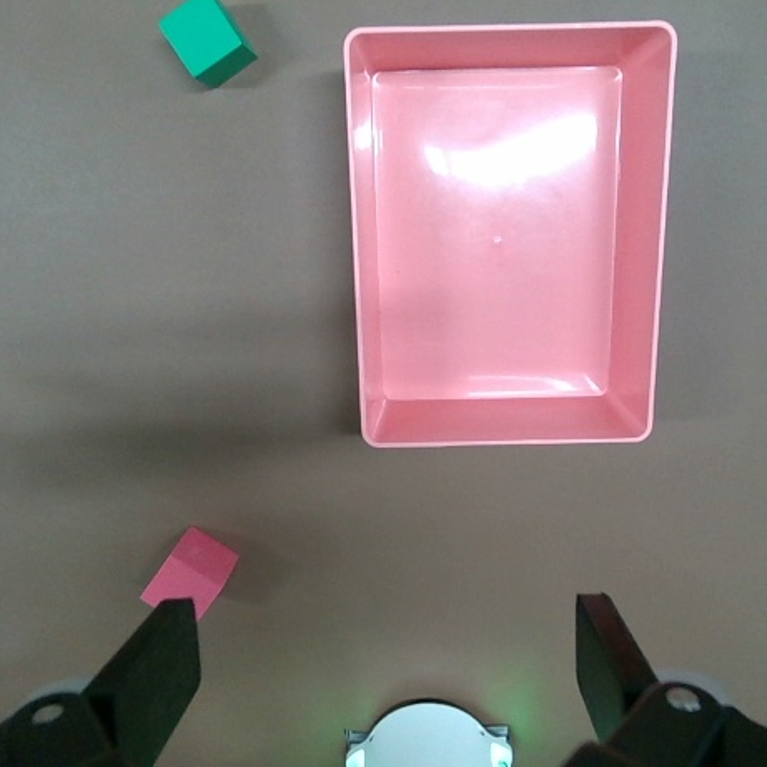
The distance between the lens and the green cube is 50.6 cm.
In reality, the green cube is 5.3 cm wide.
